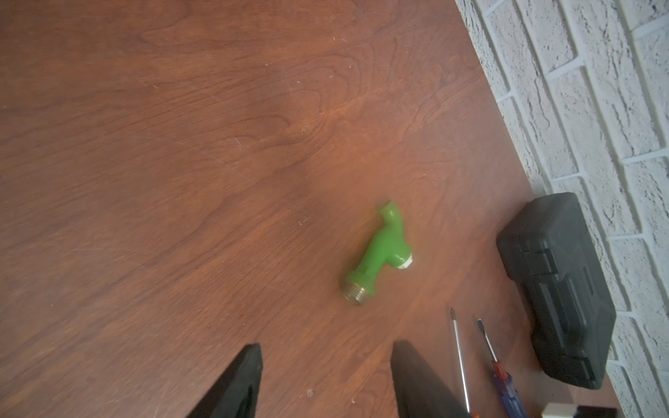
Seen from the camera, of the spot at pixel (494, 259) and the spot at pixel (571, 393) the further one is the spot at pixel (571, 393).
Measured point to point, the spot at pixel (494, 259) and the spot at pixel (62, 167) are 19 inches apart.
The spot at pixel (135, 188) sits 6 inches from the camera.
The distance separating the spot at pixel (79, 151) and the spot at pixel (156, 19) is roughly 4 inches.
The camera depth at the spot at pixel (62, 167) is 5 inches.
The spot at pixel (79, 151) lies at roughly 5 inches from the camera.
Checking the spot at pixel (82, 80) against the spot at pixel (156, 19), the one with less depth is the spot at pixel (82, 80).
